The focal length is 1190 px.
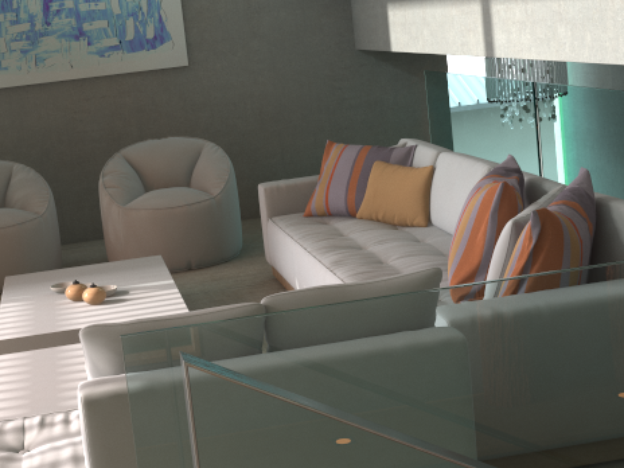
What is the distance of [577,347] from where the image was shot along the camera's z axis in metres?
2.62

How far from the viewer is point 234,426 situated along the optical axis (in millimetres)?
2486

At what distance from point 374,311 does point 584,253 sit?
1808 mm

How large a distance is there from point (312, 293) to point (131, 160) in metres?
5.12

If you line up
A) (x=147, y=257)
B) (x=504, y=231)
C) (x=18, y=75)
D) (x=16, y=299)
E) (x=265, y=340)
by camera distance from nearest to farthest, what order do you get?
1. (x=265, y=340)
2. (x=504, y=231)
3. (x=16, y=299)
4. (x=147, y=257)
5. (x=18, y=75)

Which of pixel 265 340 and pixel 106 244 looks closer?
pixel 265 340

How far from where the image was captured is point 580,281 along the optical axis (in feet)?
8.52

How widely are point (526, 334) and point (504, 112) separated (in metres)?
5.28

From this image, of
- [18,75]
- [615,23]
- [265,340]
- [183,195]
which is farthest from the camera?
[18,75]

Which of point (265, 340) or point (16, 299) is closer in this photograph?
point (265, 340)

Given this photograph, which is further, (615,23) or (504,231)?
(615,23)

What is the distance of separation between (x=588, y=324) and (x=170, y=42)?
6592 mm

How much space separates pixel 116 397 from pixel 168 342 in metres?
0.48

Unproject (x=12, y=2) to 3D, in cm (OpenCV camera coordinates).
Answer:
(-219, -170, 849)

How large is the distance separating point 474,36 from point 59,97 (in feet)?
11.4

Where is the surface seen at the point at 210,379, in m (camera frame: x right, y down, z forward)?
(-0.21, 0.30, 2.46)

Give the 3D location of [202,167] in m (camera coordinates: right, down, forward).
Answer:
(-0.73, -0.44, 7.88)

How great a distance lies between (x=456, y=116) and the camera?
865 centimetres

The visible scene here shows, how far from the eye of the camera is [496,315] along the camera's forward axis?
2.57 metres

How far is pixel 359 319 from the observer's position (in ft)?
8.22

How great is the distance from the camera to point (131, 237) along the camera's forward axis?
751cm

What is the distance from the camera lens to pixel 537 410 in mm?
2627

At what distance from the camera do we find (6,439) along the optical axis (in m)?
3.60
